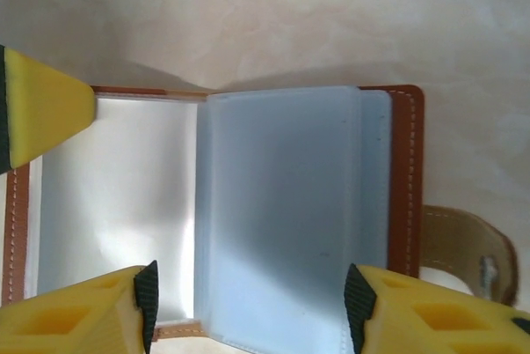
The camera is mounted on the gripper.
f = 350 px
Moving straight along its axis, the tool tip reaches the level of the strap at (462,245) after 1 inch.
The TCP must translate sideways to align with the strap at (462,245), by 3 inches to the right.
